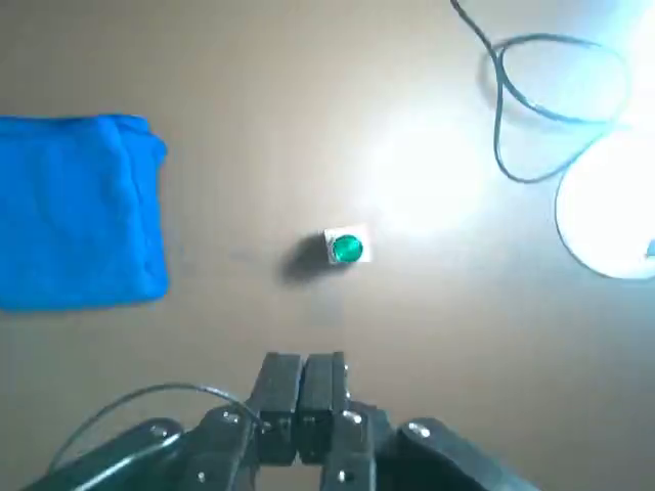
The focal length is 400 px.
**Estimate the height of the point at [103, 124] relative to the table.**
It's 3.4 cm up.

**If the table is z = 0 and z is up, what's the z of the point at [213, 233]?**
Its height is 0.0 cm.

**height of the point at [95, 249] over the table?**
Its height is 2.9 cm.

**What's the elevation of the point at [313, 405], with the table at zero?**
Its height is 28.5 cm.

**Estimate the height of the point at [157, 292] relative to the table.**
It's 1.6 cm up.

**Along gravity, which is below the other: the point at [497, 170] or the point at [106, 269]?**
It's the point at [497, 170].

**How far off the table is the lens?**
It's 38.7 cm up.

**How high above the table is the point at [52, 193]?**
It's 2.9 cm up.

